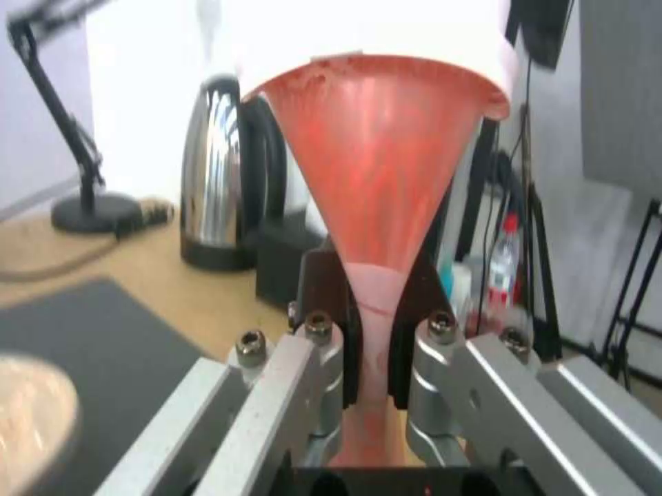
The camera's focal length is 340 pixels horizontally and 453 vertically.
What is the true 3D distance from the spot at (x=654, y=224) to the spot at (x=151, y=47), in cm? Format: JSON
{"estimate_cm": 234.5}
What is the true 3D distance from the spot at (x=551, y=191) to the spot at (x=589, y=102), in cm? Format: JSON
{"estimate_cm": 82.4}
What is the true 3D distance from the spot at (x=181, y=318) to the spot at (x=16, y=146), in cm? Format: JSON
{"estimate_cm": 76.4}
